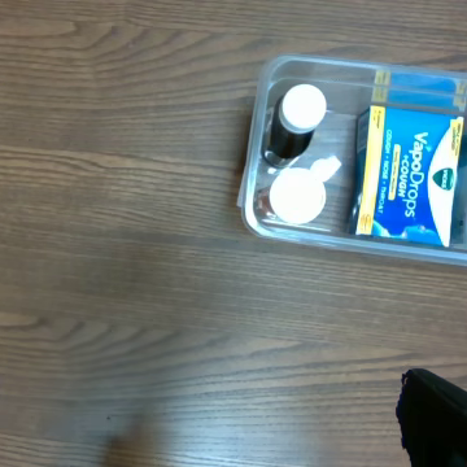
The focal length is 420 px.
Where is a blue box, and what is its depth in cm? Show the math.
Position in the image: (406, 138)
Edges: (357, 169), (455, 180)
Apparent span = √((455 − 357)² + (180 − 169)²) = 99 px
Real span ≈ 8.4 cm
Depth = focal length × real span / apparent span = 420 × 8.4 / 99 = 35.6 cm
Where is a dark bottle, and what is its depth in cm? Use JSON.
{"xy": [300, 110], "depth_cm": 28.3}
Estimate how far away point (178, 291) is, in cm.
40.5
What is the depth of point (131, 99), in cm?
40.1
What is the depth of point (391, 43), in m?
0.39
